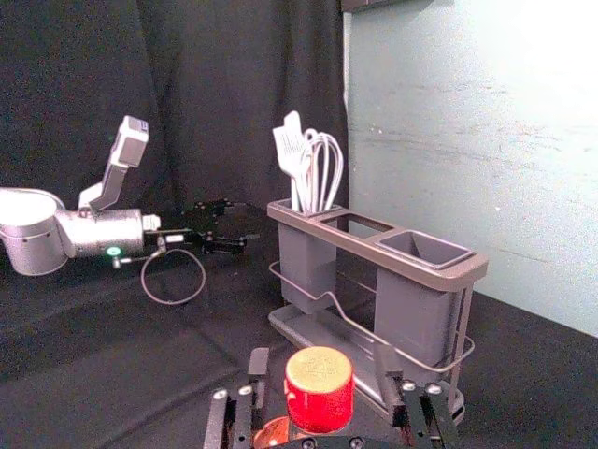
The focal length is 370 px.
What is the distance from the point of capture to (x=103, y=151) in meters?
0.796

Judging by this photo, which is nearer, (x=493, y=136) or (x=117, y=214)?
(x=117, y=214)

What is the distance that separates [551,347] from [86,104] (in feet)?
2.922

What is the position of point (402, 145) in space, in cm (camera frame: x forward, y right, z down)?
(91.8, 25.9, -20.0)

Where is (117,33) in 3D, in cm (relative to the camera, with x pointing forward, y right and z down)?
(73.1, -36.3, -38.5)

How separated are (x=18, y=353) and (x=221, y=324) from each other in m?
0.240

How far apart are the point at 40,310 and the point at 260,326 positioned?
1.052ft

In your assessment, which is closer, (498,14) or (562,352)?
(562,352)

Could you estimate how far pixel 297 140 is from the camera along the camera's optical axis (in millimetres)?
396

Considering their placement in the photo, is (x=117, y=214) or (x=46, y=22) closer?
(x=117, y=214)

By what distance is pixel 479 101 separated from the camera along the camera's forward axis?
2.462 feet

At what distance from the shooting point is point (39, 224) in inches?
15.88

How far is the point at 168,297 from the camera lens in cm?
54.0

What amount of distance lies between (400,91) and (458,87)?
0.145 meters

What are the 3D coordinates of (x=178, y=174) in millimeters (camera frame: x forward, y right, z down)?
(913, -297, -127)

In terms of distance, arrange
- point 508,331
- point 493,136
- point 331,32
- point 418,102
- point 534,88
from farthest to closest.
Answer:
1. point 331,32
2. point 418,102
3. point 493,136
4. point 534,88
5. point 508,331

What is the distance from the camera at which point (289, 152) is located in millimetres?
392

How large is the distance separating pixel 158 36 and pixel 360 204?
0.659 metres

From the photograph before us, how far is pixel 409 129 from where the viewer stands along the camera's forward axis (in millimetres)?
890

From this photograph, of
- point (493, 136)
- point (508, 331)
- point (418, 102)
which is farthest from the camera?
point (418, 102)

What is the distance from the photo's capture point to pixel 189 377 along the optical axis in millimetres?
394

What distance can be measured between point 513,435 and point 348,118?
859 millimetres

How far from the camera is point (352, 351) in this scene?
1.387ft
